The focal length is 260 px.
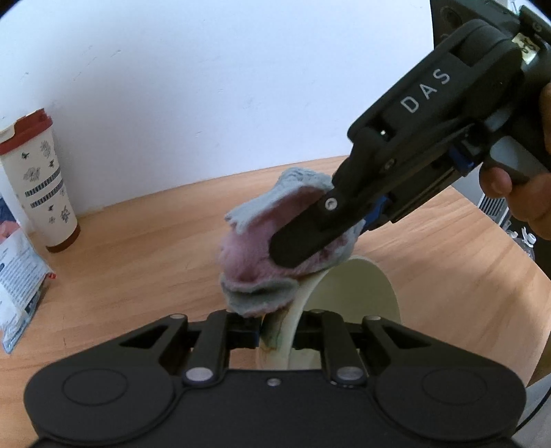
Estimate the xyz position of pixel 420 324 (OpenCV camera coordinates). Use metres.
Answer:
(0.145, 0.090, 0.220)

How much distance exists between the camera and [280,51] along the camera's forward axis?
0.308m

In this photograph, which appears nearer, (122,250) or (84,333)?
(84,333)

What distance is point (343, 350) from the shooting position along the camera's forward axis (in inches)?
2.74

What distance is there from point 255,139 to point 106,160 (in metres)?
0.232

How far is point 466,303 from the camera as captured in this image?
0.771ft

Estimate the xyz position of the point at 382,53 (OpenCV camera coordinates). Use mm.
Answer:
(197, -338, 364)

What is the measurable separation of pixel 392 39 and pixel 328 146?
0.862 ft

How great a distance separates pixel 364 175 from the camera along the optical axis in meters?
0.085

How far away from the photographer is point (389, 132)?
0.247 feet

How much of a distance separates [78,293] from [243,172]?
1.016 feet

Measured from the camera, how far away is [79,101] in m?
0.229

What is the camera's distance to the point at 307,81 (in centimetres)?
35.9

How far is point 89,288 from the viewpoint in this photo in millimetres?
231

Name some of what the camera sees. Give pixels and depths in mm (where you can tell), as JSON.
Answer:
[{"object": "wooden desk", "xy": [145, 255], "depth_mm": 274}, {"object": "cream round ceramic bowl", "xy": [358, 293]}]

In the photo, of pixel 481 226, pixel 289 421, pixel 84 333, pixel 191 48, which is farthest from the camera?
pixel 481 226

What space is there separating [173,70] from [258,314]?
324 millimetres

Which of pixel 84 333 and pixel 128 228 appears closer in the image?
pixel 84 333
